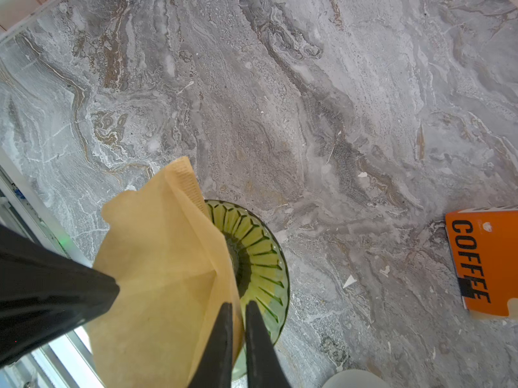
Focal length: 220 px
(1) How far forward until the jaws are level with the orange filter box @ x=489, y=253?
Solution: 121 millimetres along the approach axis.
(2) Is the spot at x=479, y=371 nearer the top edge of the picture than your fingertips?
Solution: No.
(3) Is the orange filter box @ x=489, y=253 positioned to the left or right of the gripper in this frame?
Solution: My answer: right.
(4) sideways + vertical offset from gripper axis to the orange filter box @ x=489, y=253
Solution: Go 281 millimetres to the right and 80 millimetres down.
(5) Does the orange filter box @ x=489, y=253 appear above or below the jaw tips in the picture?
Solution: The orange filter box @ x=489, y=253 appears above the jaw tips in the picture.
